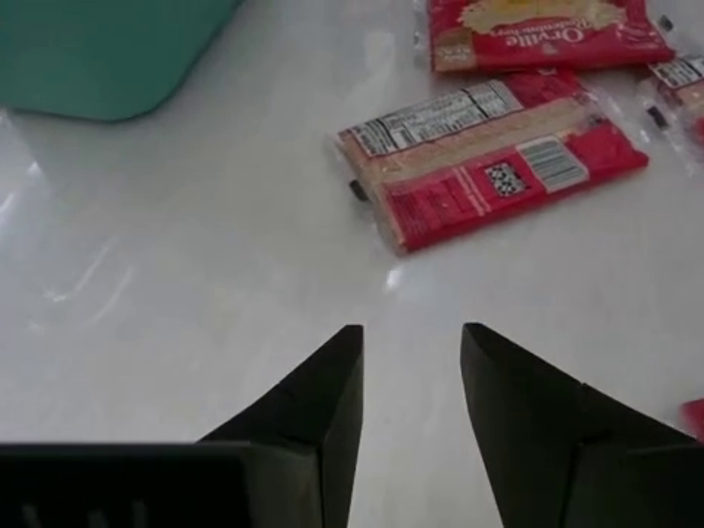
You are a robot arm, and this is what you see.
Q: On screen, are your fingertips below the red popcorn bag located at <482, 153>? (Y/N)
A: Y
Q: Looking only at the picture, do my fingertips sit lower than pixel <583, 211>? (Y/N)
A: Y
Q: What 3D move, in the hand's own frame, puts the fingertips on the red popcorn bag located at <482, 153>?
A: right: 5.5 centimetres, up: 2.4 centimetres and forward: 19.2 centimetres
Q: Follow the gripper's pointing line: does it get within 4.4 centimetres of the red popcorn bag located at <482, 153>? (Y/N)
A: N
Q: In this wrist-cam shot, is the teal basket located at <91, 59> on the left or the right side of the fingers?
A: left
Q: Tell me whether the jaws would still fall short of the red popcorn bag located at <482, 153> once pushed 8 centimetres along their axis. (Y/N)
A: Y
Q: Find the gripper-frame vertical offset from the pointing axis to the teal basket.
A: up: 7.7 centimetres
